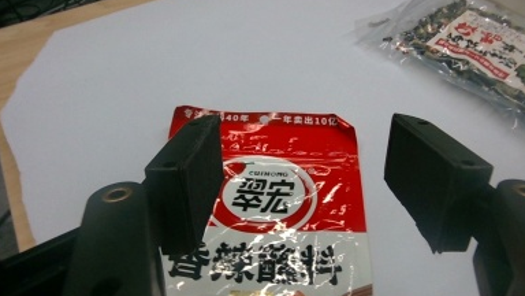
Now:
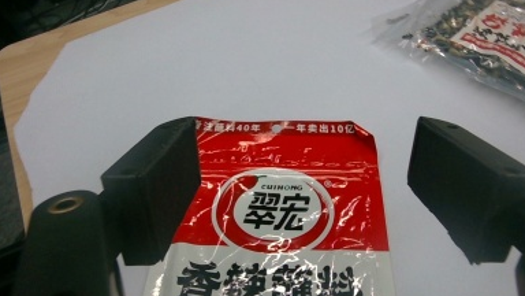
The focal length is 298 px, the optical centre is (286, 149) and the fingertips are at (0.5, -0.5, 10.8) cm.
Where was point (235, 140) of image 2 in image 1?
[225, 129]
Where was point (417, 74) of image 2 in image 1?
[396, 74]
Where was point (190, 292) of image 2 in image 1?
[181, 268]
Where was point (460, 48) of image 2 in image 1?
[434, 52]
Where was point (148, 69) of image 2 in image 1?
[138, 60]
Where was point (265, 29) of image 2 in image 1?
[254, 26]
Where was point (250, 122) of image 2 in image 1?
[239, 113]
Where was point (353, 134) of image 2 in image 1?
[335, 126]
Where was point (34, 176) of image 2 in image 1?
[24, 160]
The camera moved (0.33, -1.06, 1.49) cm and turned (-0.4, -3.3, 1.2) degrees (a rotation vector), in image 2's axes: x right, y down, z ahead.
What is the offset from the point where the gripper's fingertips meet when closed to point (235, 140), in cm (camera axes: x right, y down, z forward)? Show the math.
Same point in image 1: (225, 129)
Lens distortion: small
Without the rotation = (225, 129) rotated by (0.4, 3.3, -1.2) degrees = (242, 128)
Disparity in y = 128 - 140 = -12 px
Pixels from centre = 128 - 149 = -21 px
Depth = (focal length * move down - pixels from centre * move ahead) / disparity = (298 * (-1.06) - (-21) * 1.49) / (-12) = (-315.88 - (-31.29)) / (-12) = -284.59 / (-12) = 23.7 cm
Right of the camera = (x - centre x) * depth / focal length = (235 - 286) * 23.7 / 298 = -4.1 cm
Down from the camera = (y - centre y) * depth / focal length = (140 - 149) * 23.7 / 298 = -0.7 cm
From the fingertips = (right, down, depth) - fingertips = (-4.1, -0.7, 23.7) - (0.5, -0.5, 10.8) = (-4.6, -0.2, 12.9) cm
Would closing now pinch that exact spot? no
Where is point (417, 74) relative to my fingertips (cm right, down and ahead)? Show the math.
Same point in image 1: (396, 74)
Lens distortion: small
Without the rotation = (396, 74) rotated by (0.4, 3.3, -1.2) degrees = (414, 67)
Disparity in y = 67 - 74 = -7 px, too small to triangulate
Depth: about 28.9 cm
Right of the camera = (x - centre x) * depth / focal length = (417 - 286) * 28.9 / 298 = 12.7 cm
Down from the camera = (y - centre y) * depth / focal length = (74 - 149) * 28.9 / 298 = -7.3 cm
From the fingertips = (right, down, depth) - fingertips = (12.7, -7.3, 28.9) - (0.5, -0.5, 10.8) = (12.2, -6.8, 18.1) cm
Would closing now pinch that exact spot? no
